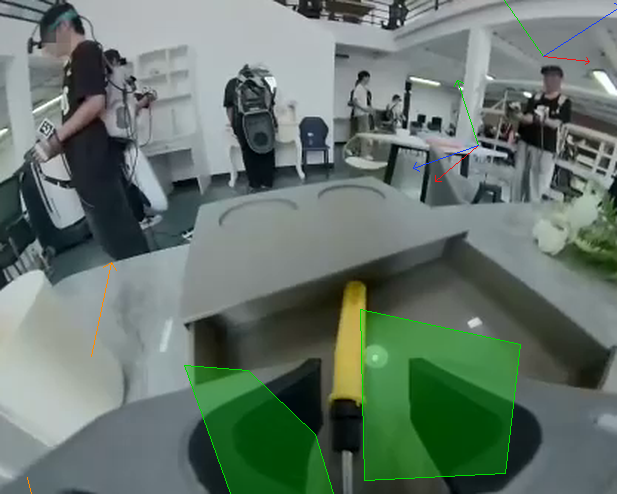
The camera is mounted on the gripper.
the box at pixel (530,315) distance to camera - 12 centimeters
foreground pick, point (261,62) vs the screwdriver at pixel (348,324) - the screwdriver at pixel (348,324)
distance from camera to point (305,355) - 15 centimeters
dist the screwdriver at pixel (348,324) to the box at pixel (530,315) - 15 centimeters
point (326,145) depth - 316 centimeters
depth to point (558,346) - 9 centimeters
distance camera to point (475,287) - 17 centimeters
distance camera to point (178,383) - 15 centimeters
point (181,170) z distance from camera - 318 centimeters
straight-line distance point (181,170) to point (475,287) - 384 centimeters
